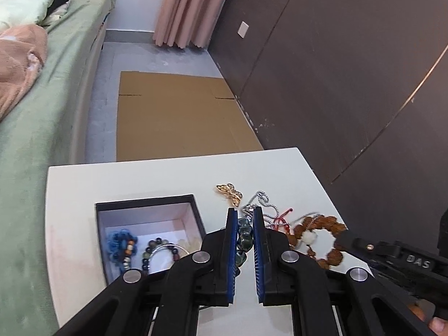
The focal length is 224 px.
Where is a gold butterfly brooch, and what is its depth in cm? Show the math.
Location: (230, 193)
Edge pixels: (220, 184), (239, 203)
Span in pixels = sqrt((239 - 220)**2 + (203 - 184)**2) = 27 px
Real span ~ 3.9 cm
Depth = focal length * real span / span in pixels = 224 * 3.9 / 27 = 32.4 cm
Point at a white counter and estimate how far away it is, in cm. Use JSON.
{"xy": [177, 172], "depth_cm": 30.9}
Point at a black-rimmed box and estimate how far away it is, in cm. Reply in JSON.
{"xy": [150, 206], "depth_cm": 21.2}
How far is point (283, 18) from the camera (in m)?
0.928
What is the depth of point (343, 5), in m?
0.651
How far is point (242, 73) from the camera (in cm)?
126.0
